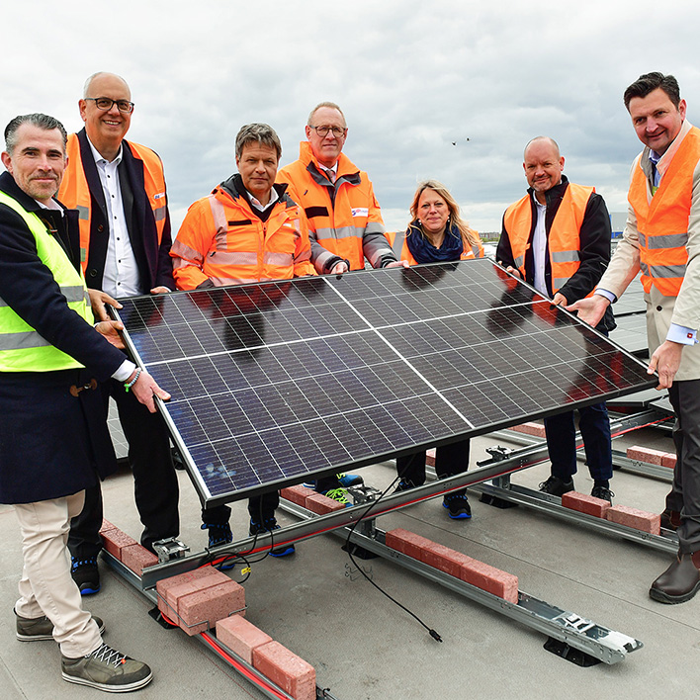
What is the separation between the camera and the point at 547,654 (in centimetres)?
355

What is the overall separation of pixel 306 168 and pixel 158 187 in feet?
4.60

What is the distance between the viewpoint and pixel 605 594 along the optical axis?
4.16 metres

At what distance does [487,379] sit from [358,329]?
34.6 inches

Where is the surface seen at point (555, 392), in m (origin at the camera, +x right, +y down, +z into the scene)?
(1.25, 0.26, 4.07)

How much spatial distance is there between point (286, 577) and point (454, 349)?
1.92m

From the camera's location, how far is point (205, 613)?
3527 mm

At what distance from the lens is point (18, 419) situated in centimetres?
318

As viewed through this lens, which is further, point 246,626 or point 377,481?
point 377,481

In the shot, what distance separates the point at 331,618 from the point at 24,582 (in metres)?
1.74

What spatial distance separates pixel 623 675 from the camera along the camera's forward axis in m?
3.35

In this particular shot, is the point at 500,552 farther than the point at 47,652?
Yes

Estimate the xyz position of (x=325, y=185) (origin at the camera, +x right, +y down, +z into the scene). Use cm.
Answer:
(-20, -138, 559)

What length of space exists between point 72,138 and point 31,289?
1666 millimetres

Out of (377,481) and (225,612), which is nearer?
(225,612)

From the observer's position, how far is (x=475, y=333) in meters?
4.59

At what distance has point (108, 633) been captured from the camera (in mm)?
3891

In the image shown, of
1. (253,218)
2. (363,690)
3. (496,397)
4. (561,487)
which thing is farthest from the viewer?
(561,487)

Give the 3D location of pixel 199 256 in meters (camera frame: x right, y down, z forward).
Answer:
(-1.05, -0.65, 4.66)

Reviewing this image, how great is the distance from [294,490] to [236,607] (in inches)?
76.2

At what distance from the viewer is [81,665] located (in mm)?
3340

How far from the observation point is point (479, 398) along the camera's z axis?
3.90 m

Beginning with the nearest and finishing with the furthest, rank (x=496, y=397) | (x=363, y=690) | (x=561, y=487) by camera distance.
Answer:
(x=363, y=690) < (x=496, y=397) < (x=561, y=487)
